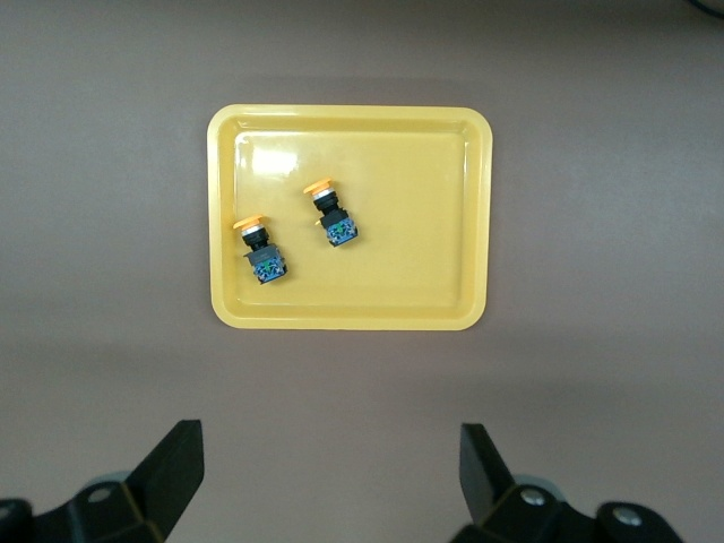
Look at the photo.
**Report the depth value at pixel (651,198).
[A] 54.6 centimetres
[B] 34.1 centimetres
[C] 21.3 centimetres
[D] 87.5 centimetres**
[A] 54.6 centimetres

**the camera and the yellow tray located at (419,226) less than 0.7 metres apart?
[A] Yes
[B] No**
[A] Yes

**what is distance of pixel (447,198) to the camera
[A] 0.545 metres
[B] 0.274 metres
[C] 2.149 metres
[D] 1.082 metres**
[A] 0.545 metres

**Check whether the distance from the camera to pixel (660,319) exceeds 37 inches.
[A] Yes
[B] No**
[B] No

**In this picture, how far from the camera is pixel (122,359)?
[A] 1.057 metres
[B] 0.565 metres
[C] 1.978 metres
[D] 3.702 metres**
[B] 0.565 metres

